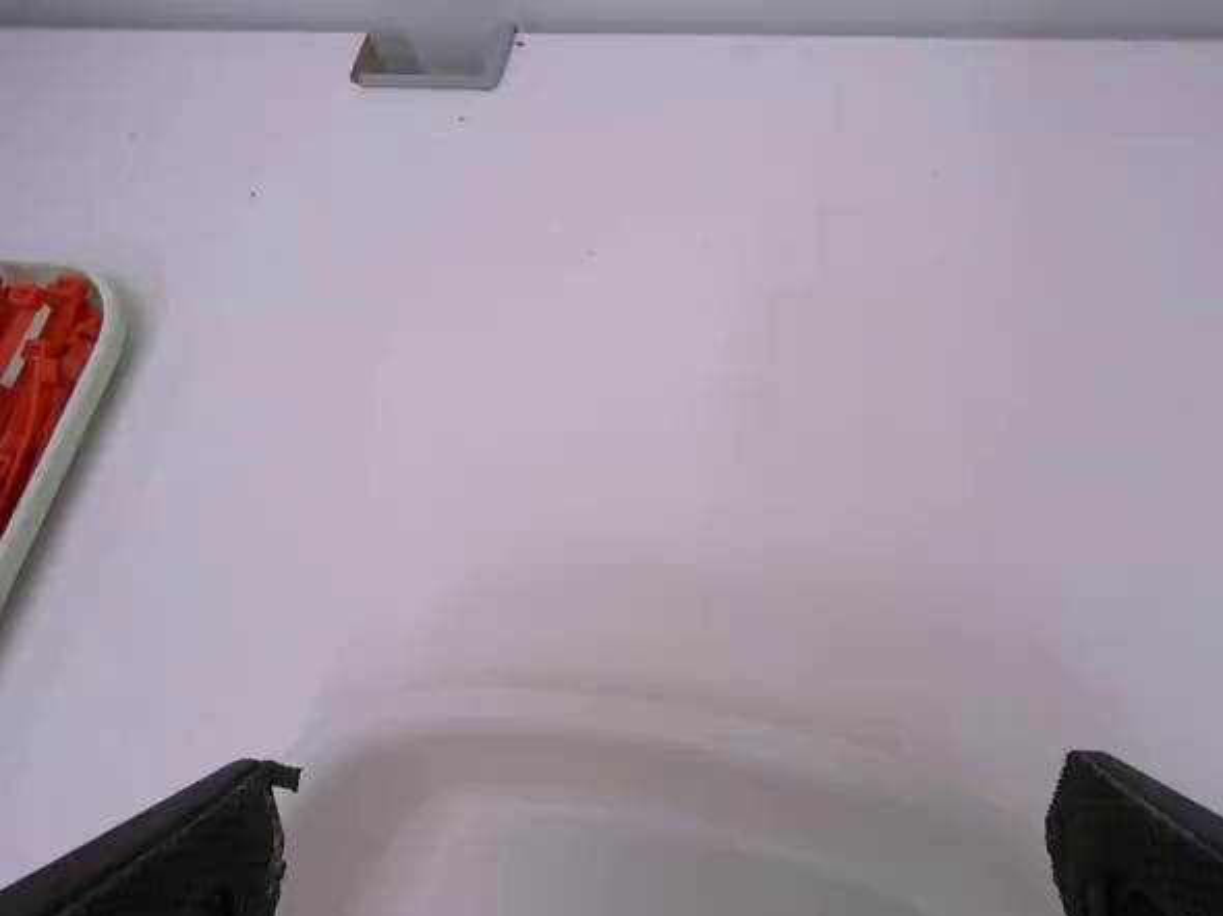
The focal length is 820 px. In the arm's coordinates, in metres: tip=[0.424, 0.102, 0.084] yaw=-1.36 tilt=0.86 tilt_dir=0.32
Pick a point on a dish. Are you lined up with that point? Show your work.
Dish: at (685, 850)
Where the gripper would land if it went straight down: (732, 831)
Offset right in the image ~ -0.011 m
Offset up in the image ~ -0.005 m
Image right, in the arm's axes = (cos(yaw), sin(yaw)) = (cos(-1.36), sin(-1.36)) = (0.209, -0.978)
Image up, in the arm's axes = (-sin(yaw), cos(yaw)) = (0.978, 0.209)
Move = offset right * image right + offset up * image up = -0.011 * (0.209, -0.978) + (-0.005) * (0.978, 0.209) = (-0.007, 0.010) m
Goal = tip + move = (0.424, 0.102) + (-0.007, 0.010) = (0.417, 0.112) m
Distance to move = sqrt((-0.007)**2 + 0.010**2) = 0.012 m
Lined up (within 0.02 m)? 0.012 < 0.02, so yes
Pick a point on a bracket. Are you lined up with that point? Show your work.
Bracket: at (432, 54)
Where the gripper would land if it went straight down: (732, 831)
Offset right in the image ~ -0.115 m
Offset up in the image ~ 0.305 m
Image right, in the arm's axes = (cos(yaw), sin(yaw)) = (cos(-1.36), sin(-1.36)) = (0.209, -0.978)
Image up, in the arm's axes = (-sin(yaw), cos(yaw)) = (0.978, 0.209)
Move = offset right * image right + offset up * image up = -0.115 * (0.209, -0.978) + 0.305 * (0.978, 0.209) = (0.274, 0.176) m
Goal = tip + move = (0.424, 0.102) + (0.274, 0.176) = (0.698, 0.278) m
Distance to move = sqrt(0.274**2 + 0.176**2) = 0.326 m
Lined up (within 0.02 m)? 0.326 >= 0.02, so no
